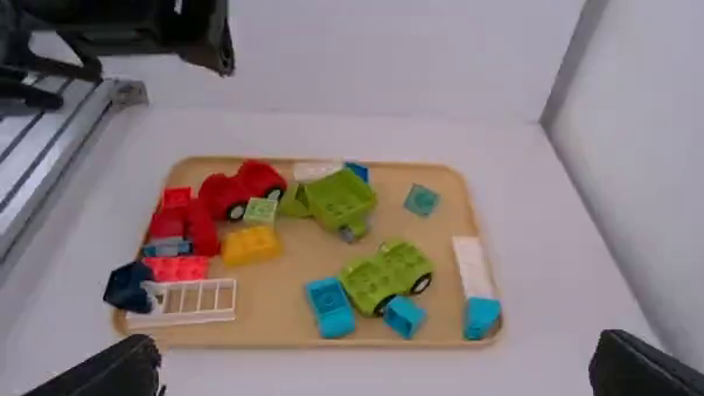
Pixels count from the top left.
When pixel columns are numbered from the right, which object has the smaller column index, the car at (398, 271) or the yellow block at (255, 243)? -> the car
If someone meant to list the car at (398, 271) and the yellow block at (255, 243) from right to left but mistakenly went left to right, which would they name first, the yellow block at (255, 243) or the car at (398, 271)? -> the yellow block
